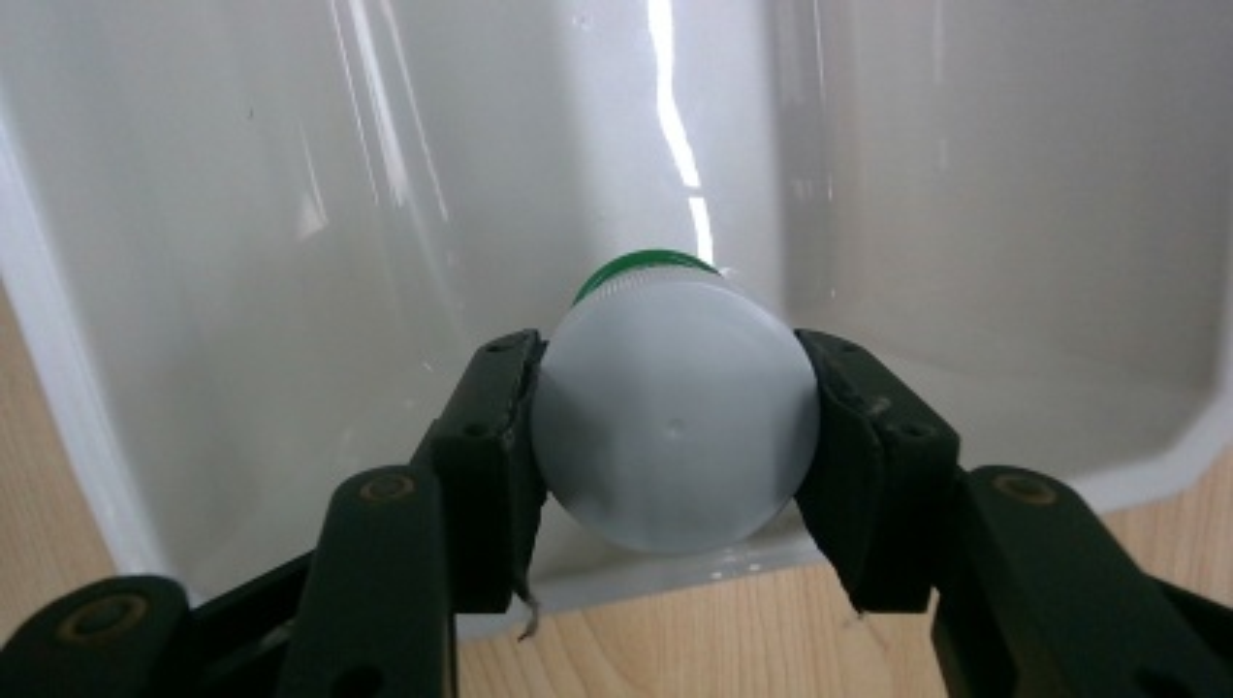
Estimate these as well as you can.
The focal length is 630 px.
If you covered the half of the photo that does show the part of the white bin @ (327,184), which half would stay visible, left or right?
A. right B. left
A
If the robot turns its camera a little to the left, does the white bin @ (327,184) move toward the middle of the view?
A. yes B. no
A
